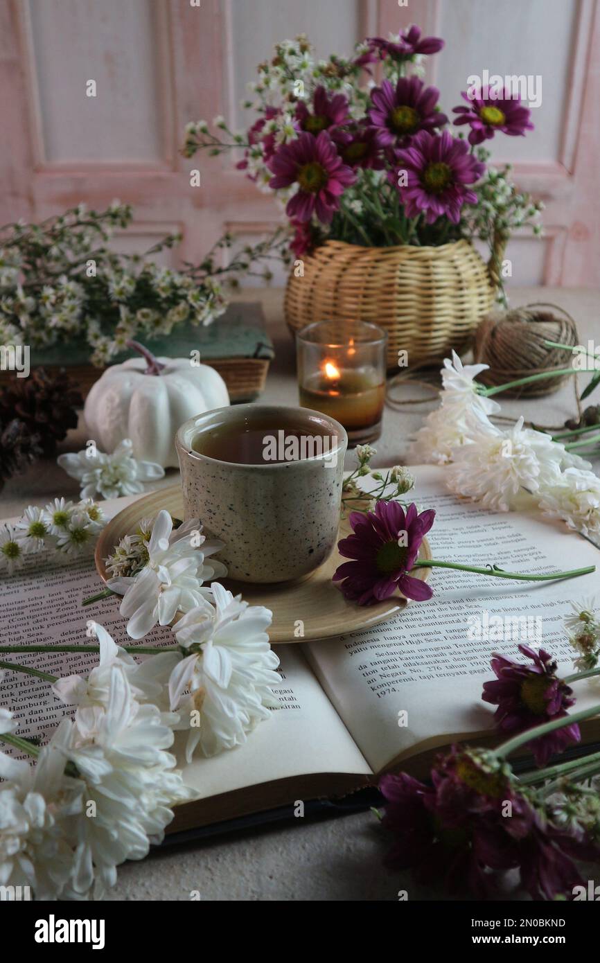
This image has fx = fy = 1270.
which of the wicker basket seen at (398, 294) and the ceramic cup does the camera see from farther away the wicker basket
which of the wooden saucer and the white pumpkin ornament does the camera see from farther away the white pumpkin ornament
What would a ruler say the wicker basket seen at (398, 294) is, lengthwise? 0.140m
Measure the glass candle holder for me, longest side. 0.079m
